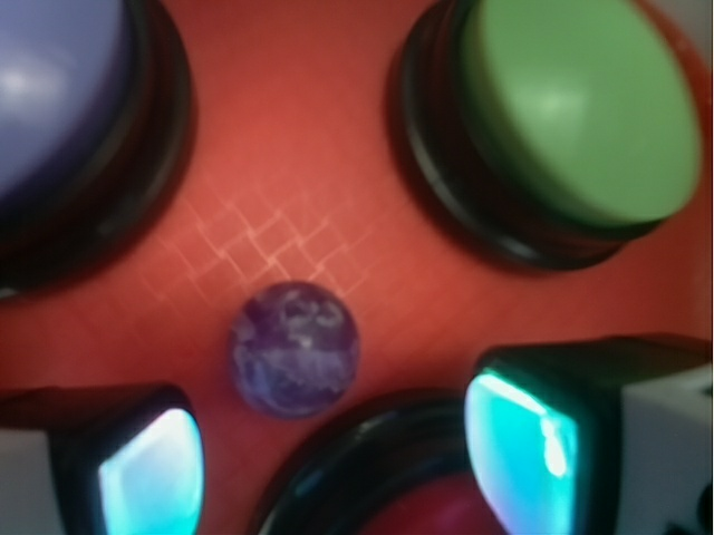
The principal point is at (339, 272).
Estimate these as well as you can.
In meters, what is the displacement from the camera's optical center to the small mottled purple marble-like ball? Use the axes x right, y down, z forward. (-0.007, 0.013, 0.062)
